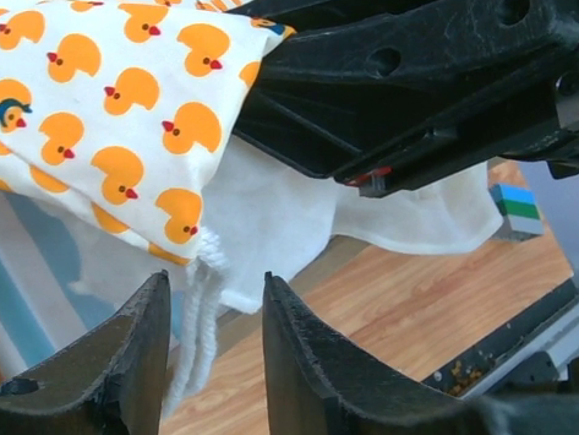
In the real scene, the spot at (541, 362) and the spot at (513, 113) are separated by 54.9 centimeters, point to point.
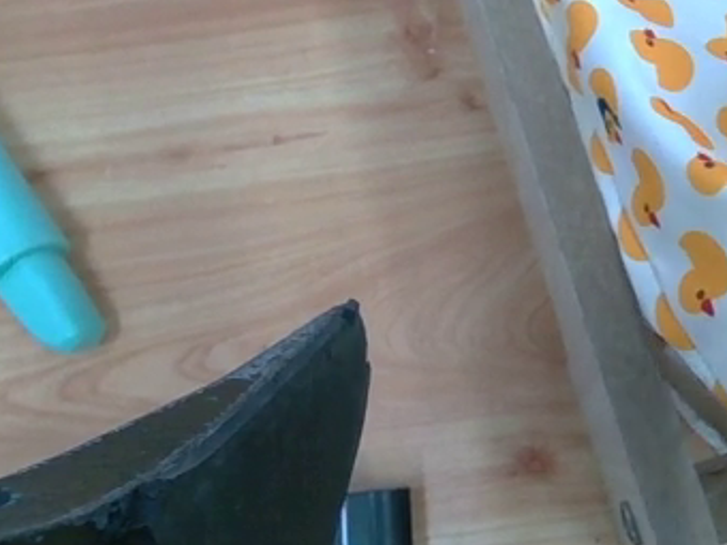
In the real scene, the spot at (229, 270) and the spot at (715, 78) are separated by 21.7 centimeters, point to point.
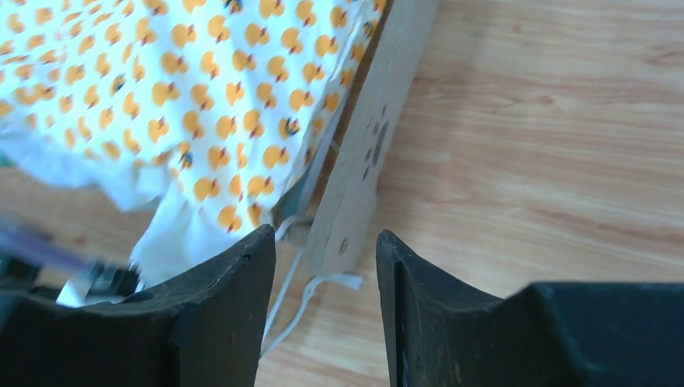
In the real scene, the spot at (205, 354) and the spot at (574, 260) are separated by 33.9 centimeters, point to point.
